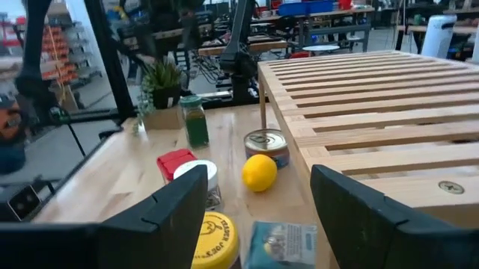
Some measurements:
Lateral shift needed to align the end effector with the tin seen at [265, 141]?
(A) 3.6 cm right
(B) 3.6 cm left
A

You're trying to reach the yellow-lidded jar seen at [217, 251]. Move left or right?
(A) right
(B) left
B

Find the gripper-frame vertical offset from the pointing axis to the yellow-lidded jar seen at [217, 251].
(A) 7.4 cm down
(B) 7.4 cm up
A

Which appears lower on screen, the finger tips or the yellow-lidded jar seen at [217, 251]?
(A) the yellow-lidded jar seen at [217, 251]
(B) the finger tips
A

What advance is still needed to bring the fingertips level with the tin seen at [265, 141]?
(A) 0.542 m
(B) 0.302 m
B

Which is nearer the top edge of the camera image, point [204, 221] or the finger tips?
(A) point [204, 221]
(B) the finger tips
B

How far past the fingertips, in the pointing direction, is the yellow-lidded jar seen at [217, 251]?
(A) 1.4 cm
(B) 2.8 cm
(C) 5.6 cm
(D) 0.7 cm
B

